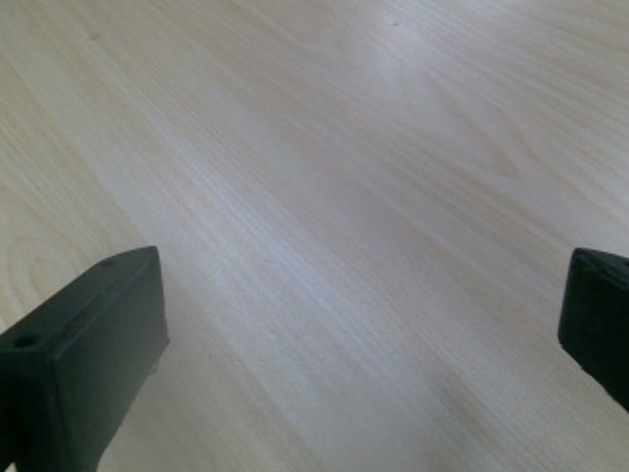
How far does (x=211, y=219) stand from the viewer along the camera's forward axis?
0.165m

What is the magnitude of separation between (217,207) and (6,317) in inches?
3.13

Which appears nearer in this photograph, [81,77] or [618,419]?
[618,419]

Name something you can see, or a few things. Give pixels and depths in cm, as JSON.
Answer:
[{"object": "pale wooden table", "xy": [350, 177], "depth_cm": 17.5}]

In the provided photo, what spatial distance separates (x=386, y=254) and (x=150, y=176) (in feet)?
0.330

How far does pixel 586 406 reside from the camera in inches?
5.07

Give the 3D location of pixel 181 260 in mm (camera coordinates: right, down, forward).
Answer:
(-48, 9, 156)

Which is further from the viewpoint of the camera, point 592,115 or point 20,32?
point 20,32

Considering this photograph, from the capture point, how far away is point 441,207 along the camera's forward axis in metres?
0.167

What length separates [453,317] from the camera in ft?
0.473

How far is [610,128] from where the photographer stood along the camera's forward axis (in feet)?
0.620

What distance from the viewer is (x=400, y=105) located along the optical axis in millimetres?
198

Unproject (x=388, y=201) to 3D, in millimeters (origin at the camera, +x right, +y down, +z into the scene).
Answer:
(29, -14, 169)

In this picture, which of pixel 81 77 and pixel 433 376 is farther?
pixel 81 77

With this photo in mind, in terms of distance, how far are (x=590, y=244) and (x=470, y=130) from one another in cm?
6.8

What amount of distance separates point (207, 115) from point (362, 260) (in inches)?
3.93

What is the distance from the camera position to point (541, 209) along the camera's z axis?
0.167m

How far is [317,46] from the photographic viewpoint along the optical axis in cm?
22.0
